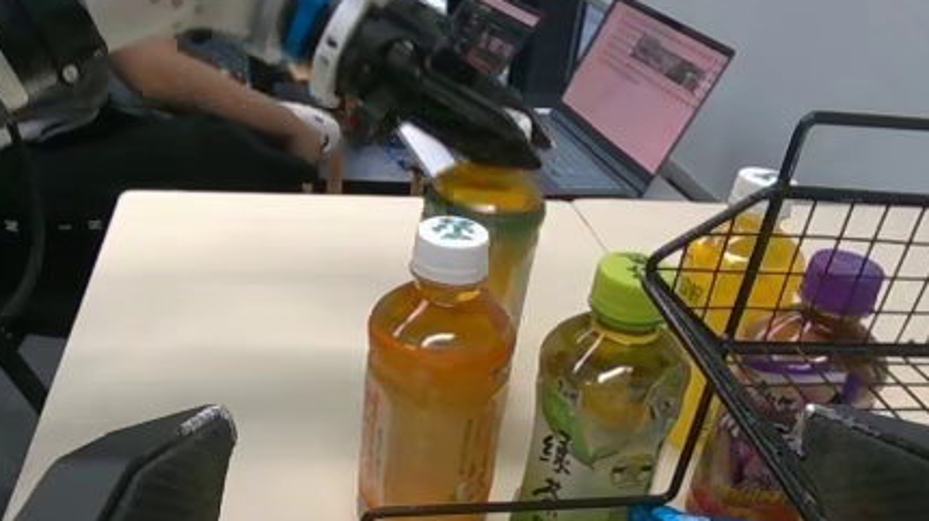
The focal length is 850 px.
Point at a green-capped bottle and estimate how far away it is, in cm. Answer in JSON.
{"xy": [614, 372], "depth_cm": 32.0}
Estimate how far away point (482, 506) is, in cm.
30.2
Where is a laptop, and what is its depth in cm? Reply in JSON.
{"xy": [649, 74], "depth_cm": 119.0}
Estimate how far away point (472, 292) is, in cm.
33.2
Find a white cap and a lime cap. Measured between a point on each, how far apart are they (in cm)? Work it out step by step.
White cap: pixel (450, 243), depth ≈ 31.5 cm
Lime cap: pixel (618, 301), depth ≈ 31.2 cm
Gap across the image ≈ 6.6 cm
Depth gap = 31.5 - 31.2 = 0.3 cm
Total distance = sqrt(gap across the image^2 + depth gap^2) = sqrt(6.6^2 + 0.3^2) = 6.6 cm
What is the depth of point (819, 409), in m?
0.10
